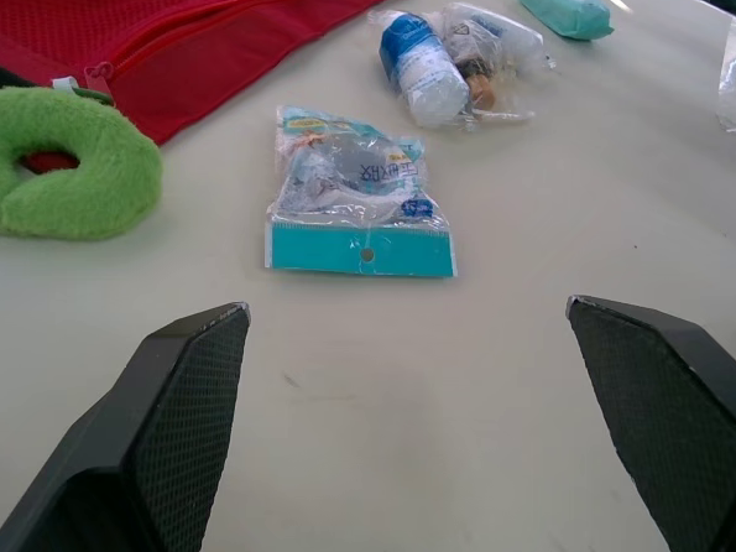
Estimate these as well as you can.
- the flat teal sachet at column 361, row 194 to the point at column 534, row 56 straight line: 22.3 centimeters
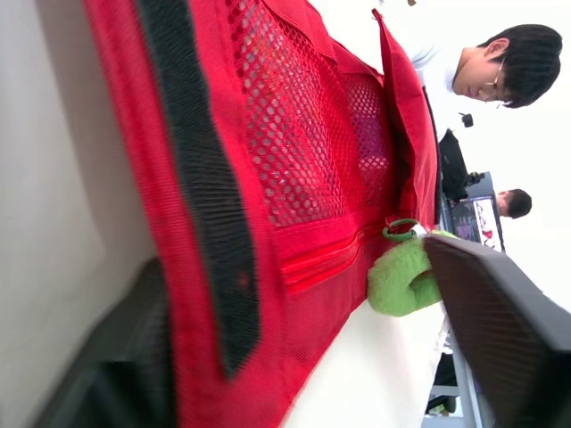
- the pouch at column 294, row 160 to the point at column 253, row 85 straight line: 3.1 centimeters
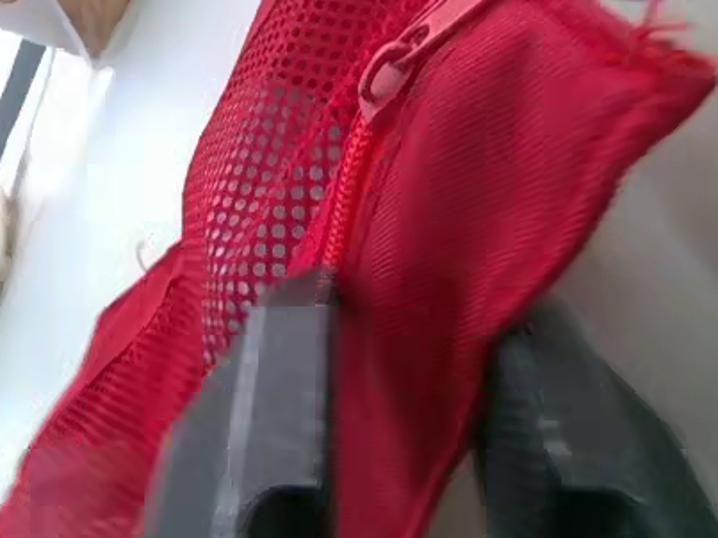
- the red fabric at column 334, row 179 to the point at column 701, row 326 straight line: 6.0 centimeters
